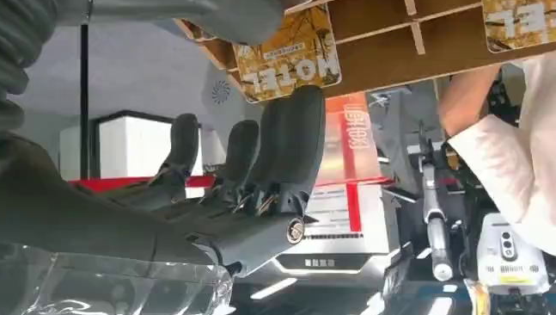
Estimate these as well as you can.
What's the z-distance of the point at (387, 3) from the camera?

About 0.175 meters

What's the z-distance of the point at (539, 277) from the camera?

About 1.688 meters

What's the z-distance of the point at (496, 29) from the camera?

About 0.159 meters

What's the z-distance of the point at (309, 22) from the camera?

About 0.187 meters

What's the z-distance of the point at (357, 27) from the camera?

About 0.180 meters

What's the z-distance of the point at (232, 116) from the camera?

About 1.368 meters

